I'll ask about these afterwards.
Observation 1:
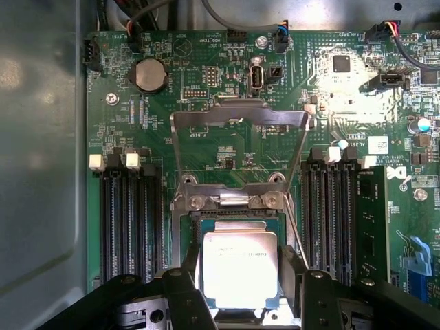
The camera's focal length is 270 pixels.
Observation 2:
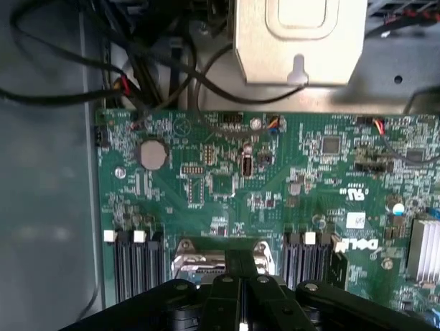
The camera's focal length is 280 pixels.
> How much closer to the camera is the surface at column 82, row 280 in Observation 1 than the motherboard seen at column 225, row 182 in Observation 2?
0.037 meters
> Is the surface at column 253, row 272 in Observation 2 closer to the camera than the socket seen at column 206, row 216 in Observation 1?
Yes
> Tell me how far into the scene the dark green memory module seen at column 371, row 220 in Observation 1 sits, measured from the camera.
0.152 meters
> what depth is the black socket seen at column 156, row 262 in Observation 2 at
0.207 meters
